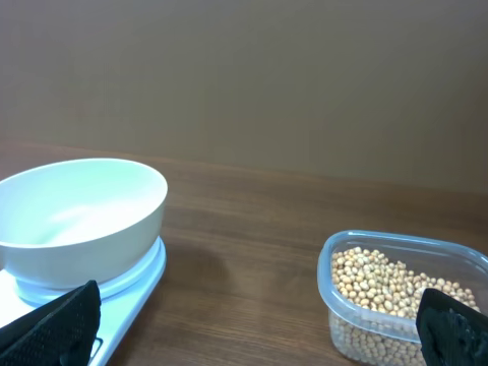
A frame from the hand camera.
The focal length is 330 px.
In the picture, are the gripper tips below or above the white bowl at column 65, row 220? below
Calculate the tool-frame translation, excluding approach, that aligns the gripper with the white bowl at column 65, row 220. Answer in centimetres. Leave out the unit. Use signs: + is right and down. -22.0, 12.0
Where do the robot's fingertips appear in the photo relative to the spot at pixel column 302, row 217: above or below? below
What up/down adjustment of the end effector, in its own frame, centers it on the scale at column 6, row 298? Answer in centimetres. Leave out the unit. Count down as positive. 14.5
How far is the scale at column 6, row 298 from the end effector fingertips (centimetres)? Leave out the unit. 31.0
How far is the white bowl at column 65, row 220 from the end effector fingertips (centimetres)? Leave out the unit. 34.9
